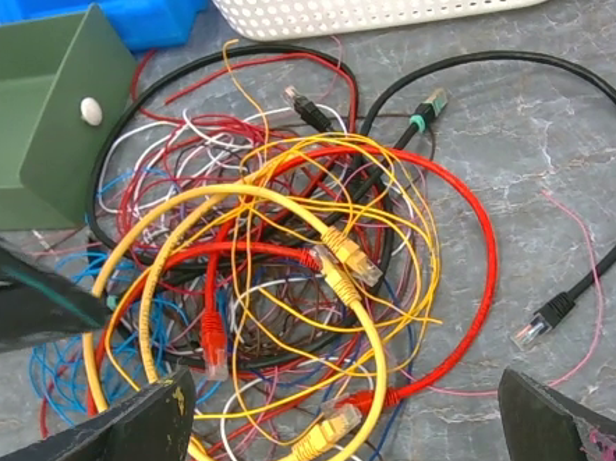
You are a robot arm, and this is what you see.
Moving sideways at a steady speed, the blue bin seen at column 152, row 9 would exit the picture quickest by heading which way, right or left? left
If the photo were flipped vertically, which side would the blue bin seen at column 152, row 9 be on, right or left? left
